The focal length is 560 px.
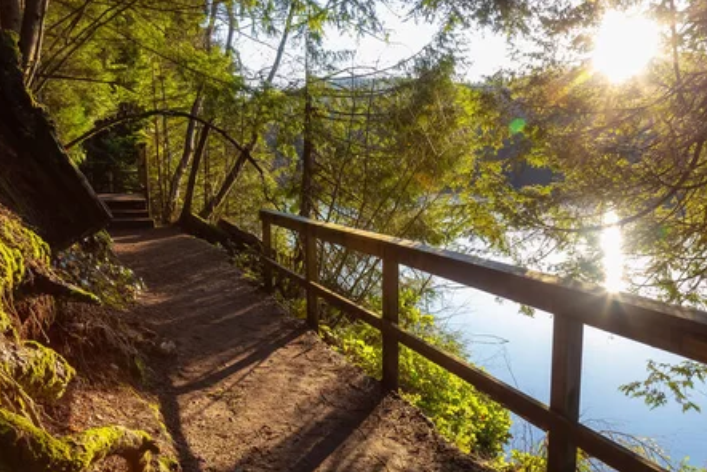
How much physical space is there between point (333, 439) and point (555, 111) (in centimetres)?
602

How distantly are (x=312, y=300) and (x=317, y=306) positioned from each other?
134 mm

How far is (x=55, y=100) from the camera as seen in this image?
12.2 metres

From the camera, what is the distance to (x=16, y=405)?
2.09m

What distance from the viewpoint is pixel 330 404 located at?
4.12 m

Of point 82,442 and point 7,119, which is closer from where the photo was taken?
point 82,442

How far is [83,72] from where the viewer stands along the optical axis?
11115 mm

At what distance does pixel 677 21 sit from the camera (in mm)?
6193

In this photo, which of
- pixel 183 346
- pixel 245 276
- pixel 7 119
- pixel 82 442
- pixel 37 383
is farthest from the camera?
pixel 245 276

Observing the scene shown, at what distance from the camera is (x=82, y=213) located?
13.8 feet

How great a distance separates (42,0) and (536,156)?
6.98 metres

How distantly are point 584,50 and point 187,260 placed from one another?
278 inches

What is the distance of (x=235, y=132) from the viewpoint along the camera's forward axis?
38.1ft

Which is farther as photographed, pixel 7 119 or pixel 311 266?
pixel 311 266

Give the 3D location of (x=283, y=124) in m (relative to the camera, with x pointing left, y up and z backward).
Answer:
(1.12, 1.78, -9.07)

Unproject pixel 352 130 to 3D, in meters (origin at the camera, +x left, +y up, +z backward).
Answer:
(0.03, 1.90, -10.38)

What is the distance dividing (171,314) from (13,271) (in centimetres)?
345

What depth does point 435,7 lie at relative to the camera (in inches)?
294

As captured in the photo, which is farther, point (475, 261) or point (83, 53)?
point (83, 53)

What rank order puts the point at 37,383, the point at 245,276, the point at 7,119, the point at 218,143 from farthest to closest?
the point at 218,143, the point at 245,276, the point at 7,119, the point at 37,383

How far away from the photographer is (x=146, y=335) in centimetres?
497

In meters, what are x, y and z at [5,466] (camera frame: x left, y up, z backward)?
(0.98, -0.65, -1.50)

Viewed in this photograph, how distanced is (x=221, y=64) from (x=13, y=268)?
5.80m
